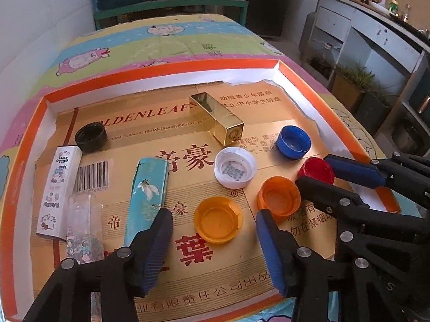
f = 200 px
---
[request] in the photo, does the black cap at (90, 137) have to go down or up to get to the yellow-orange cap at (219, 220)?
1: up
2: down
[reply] 2
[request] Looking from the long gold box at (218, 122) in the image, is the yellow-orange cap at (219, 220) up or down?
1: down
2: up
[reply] 1
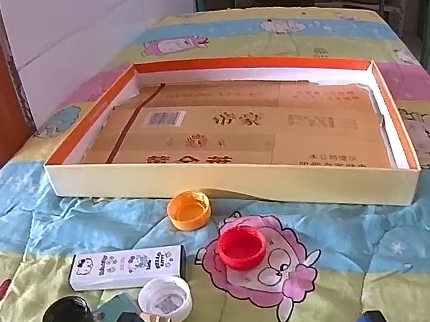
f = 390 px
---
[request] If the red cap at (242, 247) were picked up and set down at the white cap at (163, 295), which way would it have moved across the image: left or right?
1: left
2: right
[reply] 1
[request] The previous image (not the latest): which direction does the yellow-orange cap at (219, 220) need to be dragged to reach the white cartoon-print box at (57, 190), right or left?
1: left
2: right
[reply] 1
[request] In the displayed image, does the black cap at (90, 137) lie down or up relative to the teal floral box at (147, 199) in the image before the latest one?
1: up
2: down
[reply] 1
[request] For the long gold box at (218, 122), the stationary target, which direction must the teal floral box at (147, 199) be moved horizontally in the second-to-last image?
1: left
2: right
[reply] 2
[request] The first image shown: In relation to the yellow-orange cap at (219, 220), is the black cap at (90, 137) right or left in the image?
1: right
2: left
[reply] 2
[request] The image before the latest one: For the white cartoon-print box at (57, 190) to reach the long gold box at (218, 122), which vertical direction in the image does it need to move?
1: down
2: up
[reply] 2
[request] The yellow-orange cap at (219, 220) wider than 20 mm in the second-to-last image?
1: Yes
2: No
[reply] 1
